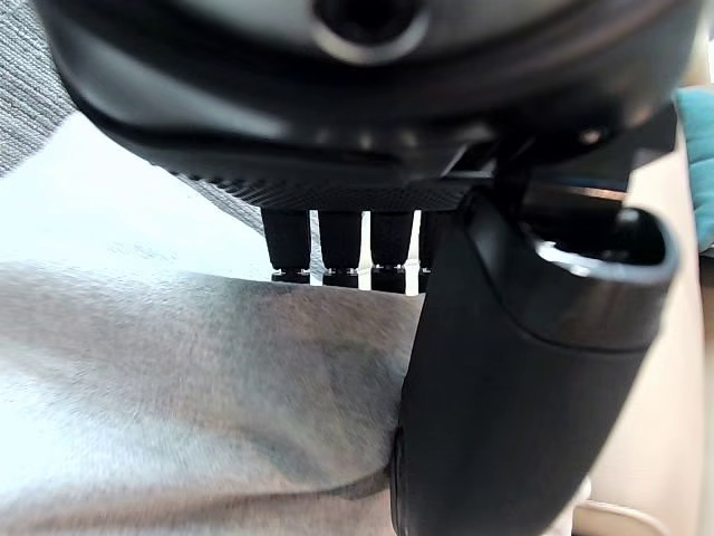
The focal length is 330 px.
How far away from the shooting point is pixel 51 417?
0.077 meters

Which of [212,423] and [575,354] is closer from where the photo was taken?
[575,354]

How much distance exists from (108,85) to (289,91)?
26 mm

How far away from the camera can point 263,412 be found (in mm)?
86

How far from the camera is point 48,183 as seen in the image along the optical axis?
126 mm

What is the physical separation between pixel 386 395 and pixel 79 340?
0.080 meters

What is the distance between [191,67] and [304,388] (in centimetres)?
7.2

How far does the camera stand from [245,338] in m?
0.090

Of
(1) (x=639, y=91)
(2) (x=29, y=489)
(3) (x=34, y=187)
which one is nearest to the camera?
(1) (x=639, y=91)

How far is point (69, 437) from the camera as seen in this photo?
7.6 centimetres

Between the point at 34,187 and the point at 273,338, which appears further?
the point at 34,187

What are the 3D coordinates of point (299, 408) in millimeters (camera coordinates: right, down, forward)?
(-19, 32, 87)

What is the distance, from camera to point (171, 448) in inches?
3.15

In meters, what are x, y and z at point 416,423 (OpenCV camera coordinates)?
(0.010, 0.030, 0.072)

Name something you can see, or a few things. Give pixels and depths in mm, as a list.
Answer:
- cushion (190,390): 85 mm

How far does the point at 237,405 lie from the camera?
0.086 m

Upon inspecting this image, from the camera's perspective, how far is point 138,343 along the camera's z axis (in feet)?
0.284

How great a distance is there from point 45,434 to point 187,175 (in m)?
0.069
